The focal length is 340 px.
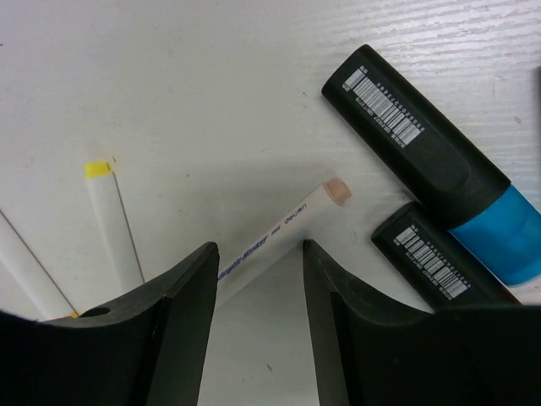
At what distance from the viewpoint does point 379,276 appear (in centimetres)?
14.6

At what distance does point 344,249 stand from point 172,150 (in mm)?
90

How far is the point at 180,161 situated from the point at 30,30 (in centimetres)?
9.5

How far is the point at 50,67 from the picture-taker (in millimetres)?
158

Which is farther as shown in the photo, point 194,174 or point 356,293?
point 194,174

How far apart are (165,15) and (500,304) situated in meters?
0.18

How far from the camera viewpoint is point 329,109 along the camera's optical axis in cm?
13.6

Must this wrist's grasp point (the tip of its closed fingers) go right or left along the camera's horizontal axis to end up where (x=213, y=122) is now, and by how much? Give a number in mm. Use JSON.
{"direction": "left", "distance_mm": 21}

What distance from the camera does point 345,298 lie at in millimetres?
83

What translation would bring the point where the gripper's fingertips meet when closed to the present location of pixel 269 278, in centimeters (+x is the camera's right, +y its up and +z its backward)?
(0.4, -1.5, -0.8)

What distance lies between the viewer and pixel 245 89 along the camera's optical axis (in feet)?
0.46

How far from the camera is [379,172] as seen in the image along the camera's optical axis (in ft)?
0.45

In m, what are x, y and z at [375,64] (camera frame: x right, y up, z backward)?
(0.037, 0.050, -0.119)

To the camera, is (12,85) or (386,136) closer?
(386,136)

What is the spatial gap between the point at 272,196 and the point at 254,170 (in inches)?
0.55

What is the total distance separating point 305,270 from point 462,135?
0.262ft

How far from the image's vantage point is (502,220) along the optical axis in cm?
11.7

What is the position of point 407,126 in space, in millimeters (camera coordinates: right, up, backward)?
(49, 28, -119)

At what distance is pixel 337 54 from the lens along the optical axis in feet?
0.43

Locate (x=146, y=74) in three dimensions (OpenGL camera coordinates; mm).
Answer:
(-56, 59, -148)

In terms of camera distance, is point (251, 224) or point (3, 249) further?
point (3, 249)

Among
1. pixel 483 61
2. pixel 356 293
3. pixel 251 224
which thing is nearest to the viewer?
pixel 356 293

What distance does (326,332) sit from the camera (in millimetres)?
91

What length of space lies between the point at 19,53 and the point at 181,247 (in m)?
0.12

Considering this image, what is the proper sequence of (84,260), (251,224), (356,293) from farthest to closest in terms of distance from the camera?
(84,260) > (251,224) > (356,293)

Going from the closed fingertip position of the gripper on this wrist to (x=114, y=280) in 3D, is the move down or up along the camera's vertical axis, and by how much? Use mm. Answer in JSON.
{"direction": "down", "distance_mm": 20}

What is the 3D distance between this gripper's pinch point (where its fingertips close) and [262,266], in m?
0.01
